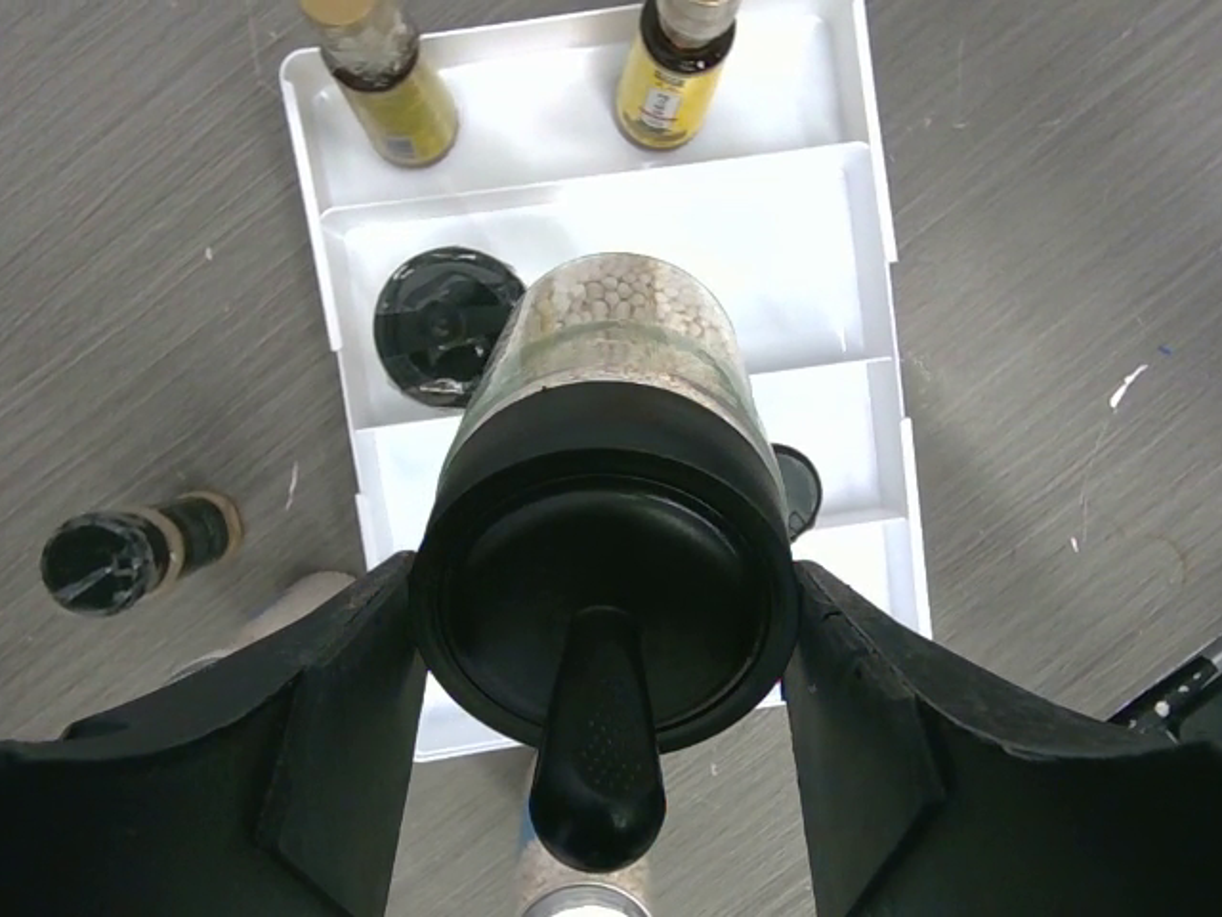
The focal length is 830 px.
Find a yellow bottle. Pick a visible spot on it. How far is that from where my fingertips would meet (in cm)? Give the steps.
Where the fingertips would meet: at (600, 562), depth ≈ 14.9 cm
Yellow bottle: at (657, 106), depth ≈ 35.4 cm
Ahead = object depth − fingertip depth = 35.4 − 14.9 = 20.5 cm
Right of the fingertips ≈ 2.1 cm
Down from the fingertips ≈ -17.2 cm
Straight-line distance = √(ahead² + right² + down²) = √(20.5² + 2.1² + (-17.2)²) = 26.8 cm
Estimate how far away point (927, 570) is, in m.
0.450
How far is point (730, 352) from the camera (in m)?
0.174
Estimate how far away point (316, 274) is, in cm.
41.6
